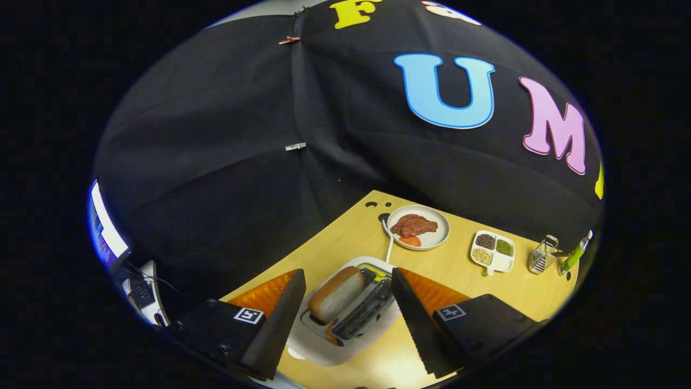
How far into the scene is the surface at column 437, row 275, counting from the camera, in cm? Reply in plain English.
37.6 centimetres, roughly.
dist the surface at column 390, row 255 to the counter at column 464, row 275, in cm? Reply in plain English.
I'd say 22.1 centimetres.
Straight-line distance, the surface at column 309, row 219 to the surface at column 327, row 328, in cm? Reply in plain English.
That's roughly 79.9 centimetres.
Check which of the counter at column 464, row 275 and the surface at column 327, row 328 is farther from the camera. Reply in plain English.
I'd go with the counter at column 464, row 275.
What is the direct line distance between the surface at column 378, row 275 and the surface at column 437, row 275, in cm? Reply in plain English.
Roughly 24.7 centimetres in a straight line.
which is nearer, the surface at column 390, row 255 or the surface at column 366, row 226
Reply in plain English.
The surface at column 390, row 255, I think.
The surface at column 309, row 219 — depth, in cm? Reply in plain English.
93.4 centimetres, roughly.
